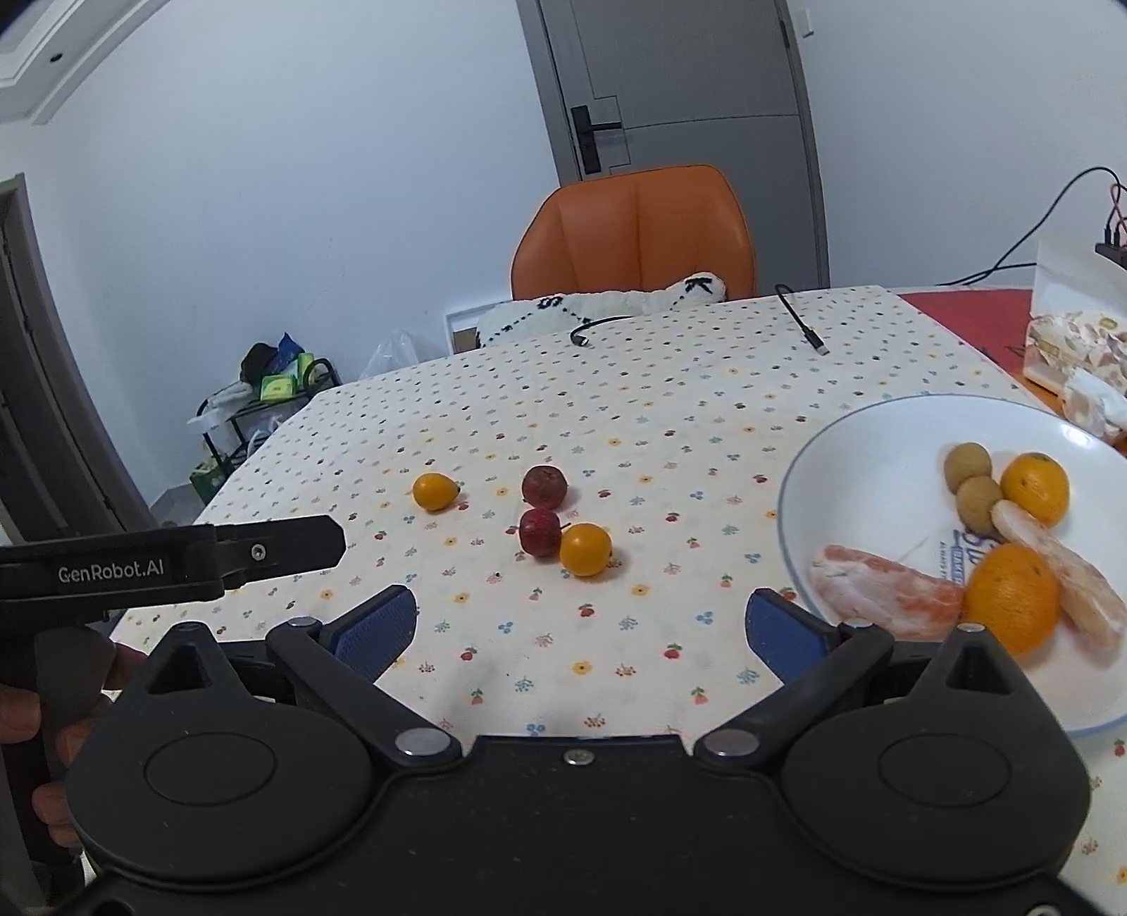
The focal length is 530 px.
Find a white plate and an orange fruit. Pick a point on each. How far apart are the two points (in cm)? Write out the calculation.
White plate: at (867, 459), depth ≈ 23.4 cm
Orange fruit: at (435, 490), depth ≈ 31.4 cm
Difference in the image plane ≈ 23.2 cm
Depth difference = 31.4 - 23.4 = 8.0 cm
Distance = √(difference in the image plane² + depth difference²) = √(23.2² + 8.0²) = 24.5 cm
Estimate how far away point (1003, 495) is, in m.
0.18
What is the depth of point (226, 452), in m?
1.89
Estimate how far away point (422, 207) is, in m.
1.56
